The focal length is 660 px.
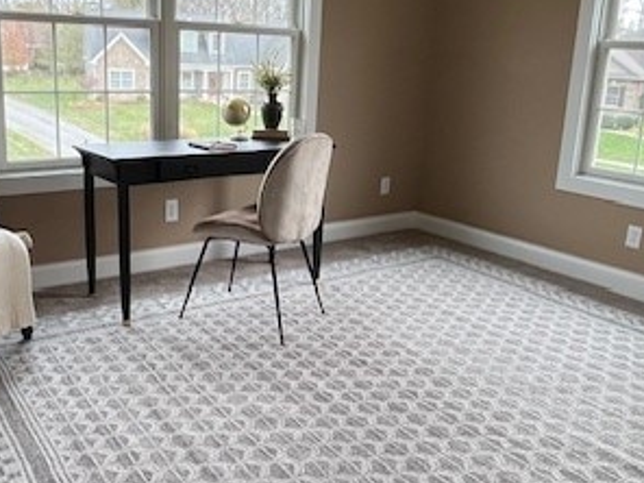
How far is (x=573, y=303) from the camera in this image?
12.2ft

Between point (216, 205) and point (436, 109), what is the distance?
185 cm

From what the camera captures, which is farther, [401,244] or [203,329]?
[401,244]

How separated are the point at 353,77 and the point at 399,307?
1.72 metres

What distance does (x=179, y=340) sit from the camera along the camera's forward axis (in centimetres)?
296

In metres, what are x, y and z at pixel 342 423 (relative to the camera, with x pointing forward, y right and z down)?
(2.41, 0.07, 0.64)

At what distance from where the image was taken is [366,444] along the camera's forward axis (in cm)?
229

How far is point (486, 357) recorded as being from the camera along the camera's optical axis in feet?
9.85

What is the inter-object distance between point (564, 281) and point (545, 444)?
6.19ft

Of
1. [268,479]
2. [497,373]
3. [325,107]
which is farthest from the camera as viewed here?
[325,107]

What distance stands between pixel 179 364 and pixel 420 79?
2.96 metres

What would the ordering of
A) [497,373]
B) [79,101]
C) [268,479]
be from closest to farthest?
[268,479] < [497,373] < [79,101]

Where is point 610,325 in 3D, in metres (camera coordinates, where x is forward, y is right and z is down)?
(3.45, 1.43, 0.41)

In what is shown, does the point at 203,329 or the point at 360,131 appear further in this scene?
the point at 360,131

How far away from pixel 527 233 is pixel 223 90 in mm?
2151

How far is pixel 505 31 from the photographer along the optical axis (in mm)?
4299

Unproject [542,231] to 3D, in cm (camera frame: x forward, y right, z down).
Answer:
(430, 138, -7)

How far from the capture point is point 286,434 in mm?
2318

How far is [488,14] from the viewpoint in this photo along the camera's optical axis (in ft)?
14.4

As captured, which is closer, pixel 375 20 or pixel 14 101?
pixel 14 101

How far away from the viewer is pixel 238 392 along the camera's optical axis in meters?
2.56

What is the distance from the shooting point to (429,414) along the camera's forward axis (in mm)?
2513

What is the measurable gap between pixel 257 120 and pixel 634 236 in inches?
90.2
